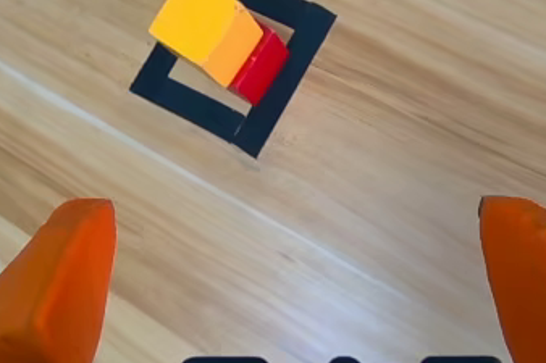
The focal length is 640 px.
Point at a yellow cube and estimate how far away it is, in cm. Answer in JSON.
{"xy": [202, 25], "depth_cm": 32.4}
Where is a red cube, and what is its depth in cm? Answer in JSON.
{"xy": [267, 58], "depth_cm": 37.2}
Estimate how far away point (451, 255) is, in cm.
35.8
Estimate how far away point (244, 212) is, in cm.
39.1
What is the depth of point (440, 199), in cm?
36.3
